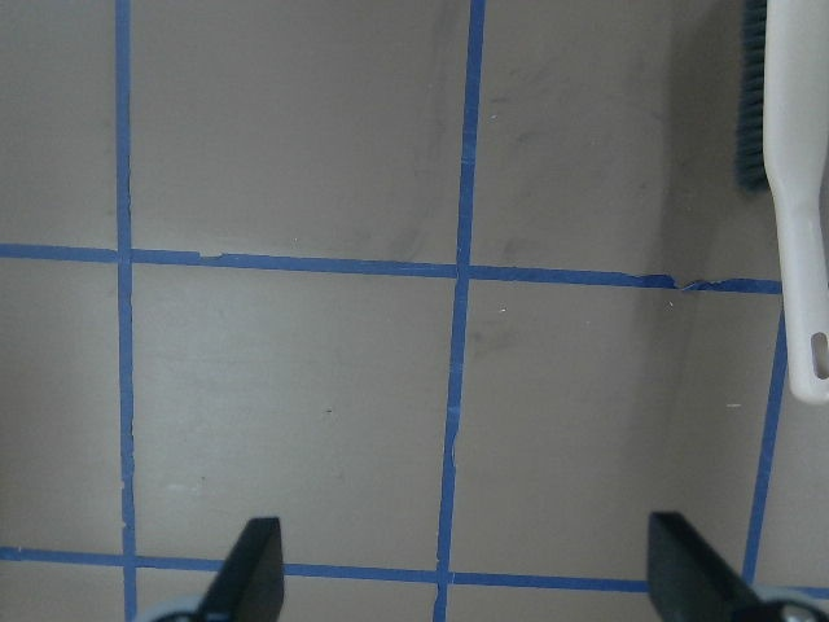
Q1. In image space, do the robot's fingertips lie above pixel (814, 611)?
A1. Yes.

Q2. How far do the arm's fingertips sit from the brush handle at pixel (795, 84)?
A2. Looks like 35.3 centimeters.

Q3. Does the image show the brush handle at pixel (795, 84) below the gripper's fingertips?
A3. No.

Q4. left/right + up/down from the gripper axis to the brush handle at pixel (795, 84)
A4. Move the gripper 21.6 centimeters to the right and 17.6 centimeters up.

